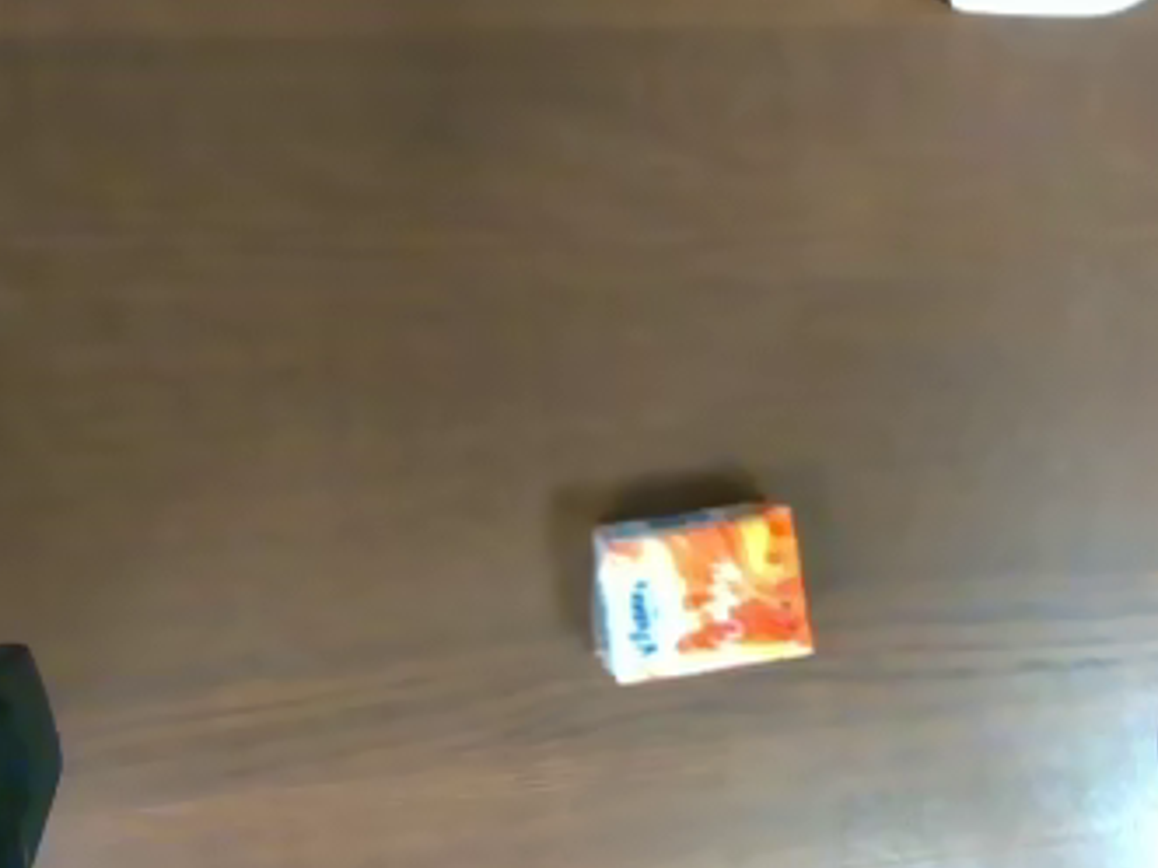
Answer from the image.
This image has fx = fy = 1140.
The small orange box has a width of 75 millimetres.
